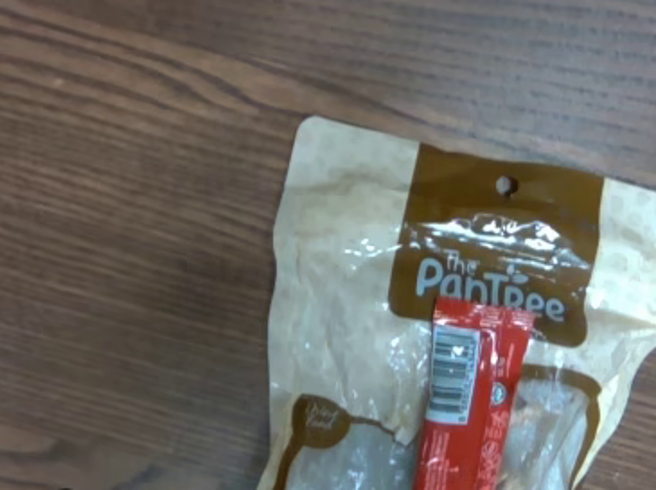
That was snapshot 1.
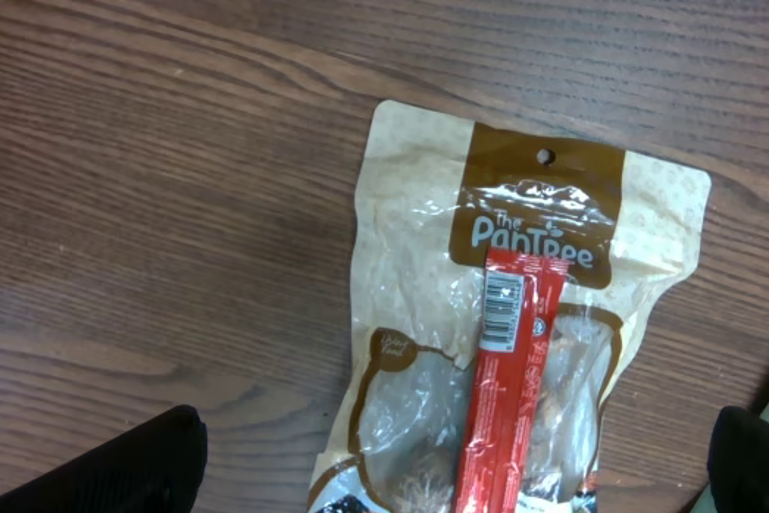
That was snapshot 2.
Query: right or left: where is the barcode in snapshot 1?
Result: right
